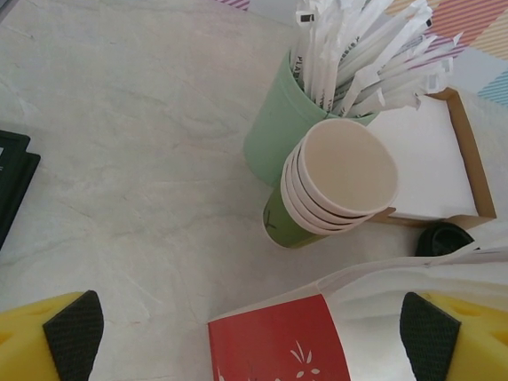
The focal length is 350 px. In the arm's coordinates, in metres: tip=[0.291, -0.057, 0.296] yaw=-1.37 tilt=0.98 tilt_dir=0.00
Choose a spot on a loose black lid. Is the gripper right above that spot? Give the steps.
Loose black lid: pixel (442, 240)
Going straight down, the gripper lands at: (166, 352)
Gap right in the picture: about 0.329 m
Gap up in the picture: about 0.126 m
Picture right, in the arm's axes = (cos(yaw), sin(yaw)) = (cos(-1.37), sin(-1.37)) = (0.199, -0.980)
Picture up, in the arm's axes = (-sin(yaw), cos(yaw)) = (0.980, 0.199)
Move = gap right * picture right + gap up * picture up = 0.329 * (0.199, -0.980) + 0.126 * (0.980, 0.199) = (0.189, -0.297) m
New position = tip + move = (0.291, -0.057) + (0.189, -0.297) = (0.480, -0.354) m
Distance to move = sqrt(0.189^2 + (-0.297)^2) = 0.352 m
Lined up (within 0.02 m)? 0.352 >= 0.02, so no
